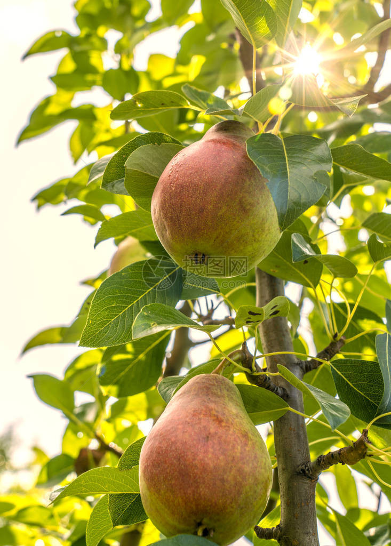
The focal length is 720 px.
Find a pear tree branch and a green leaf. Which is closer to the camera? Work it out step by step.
Pear tree branch: pixel (337, 457), depth ≈ 40.0 cm
Green leaf: pixel (129, 300), depth ≈ 45.7 cm
Compare the depths: 40.0 < 45.7
Closer to the camera: pear tree branch
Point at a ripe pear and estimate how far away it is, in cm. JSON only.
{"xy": [215, 206], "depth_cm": 38.4}
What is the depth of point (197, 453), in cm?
34.8
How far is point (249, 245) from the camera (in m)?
0.395
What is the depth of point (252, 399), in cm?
41.5
